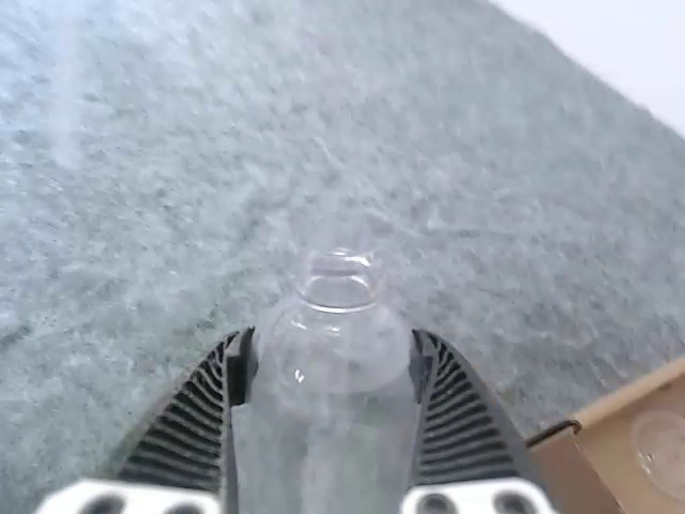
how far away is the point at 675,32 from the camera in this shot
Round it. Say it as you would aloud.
Thirty-five centimetres.

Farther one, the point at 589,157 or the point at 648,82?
The point at 648,82.

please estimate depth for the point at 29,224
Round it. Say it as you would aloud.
Twenty-four centimetres.

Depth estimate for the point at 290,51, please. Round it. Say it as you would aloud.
Thirty-five centimetres.

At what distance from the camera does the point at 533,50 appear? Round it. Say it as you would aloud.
Thirty-nine centimetres.

